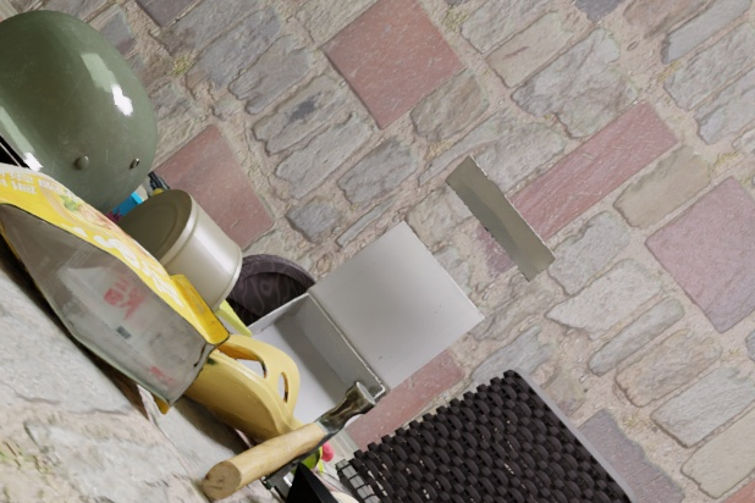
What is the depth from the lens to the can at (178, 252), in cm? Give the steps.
Edge pixels: (135, 206), (228, 294)
Actual size across the line of sight ≈ 11.8 cm
Size in pixels = √((228 - 135)² + (294 - 206)²) = 128 px
Focal length ≈ 1120 px
Distance = focal length × actual size / size in pixels = 1120 × 11.8 / 128 = 103.2 cm
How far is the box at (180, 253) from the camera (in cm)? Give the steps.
Edge pixels: (116, 218), (221, 318)
Actual size across the line of sight ≈ 16.3 cm
Size in pixels = √((221 - 116)² + (318 - 218)²) = 145 px
Distance = focal length × actual size / size in pixels = 1120 × 16.3 / 145 = 125.9 cm
